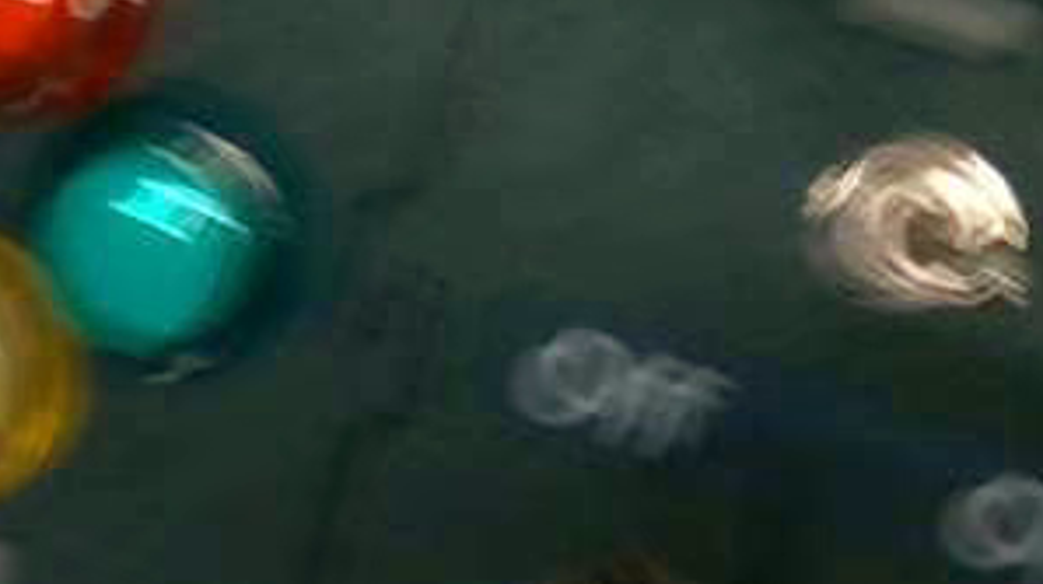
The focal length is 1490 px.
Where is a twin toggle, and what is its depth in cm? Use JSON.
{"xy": [918, 215], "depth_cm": 14.9}
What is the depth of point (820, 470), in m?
0.157
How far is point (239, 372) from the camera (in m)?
0.168
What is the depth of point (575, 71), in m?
0.153
